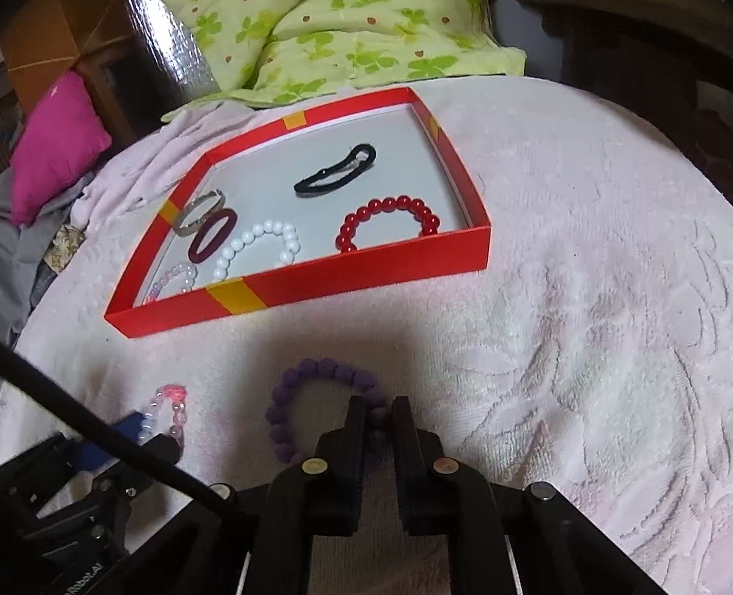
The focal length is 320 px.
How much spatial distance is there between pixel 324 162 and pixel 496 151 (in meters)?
0.154

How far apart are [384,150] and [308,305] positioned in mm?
167

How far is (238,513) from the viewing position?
0.200ft

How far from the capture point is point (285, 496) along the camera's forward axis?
0.207 ft

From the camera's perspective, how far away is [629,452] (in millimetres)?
86

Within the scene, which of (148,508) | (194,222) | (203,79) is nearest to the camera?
(148,508)

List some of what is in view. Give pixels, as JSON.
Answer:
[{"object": "red bead bracelet", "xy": [387, 222]}, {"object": "black hair tie", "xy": [333, 177]}, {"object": "purple bead bracelet", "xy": [317, 407]}]

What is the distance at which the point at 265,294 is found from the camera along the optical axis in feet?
0.551

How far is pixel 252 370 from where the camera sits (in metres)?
0.156

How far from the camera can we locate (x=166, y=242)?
0.864 feet

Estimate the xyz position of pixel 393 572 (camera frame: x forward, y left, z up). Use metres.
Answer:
(0.083, -0.009, -0.101)

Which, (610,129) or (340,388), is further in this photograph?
(610,129)

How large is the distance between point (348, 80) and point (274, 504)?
0.627 meters

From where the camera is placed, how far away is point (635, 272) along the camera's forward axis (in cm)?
14.3

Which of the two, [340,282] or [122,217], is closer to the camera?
[340,282]

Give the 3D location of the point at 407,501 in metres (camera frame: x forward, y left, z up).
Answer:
(0.066, -0.010, -0.051)

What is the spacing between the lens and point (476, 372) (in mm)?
129

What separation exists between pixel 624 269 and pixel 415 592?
20.3 centimetres
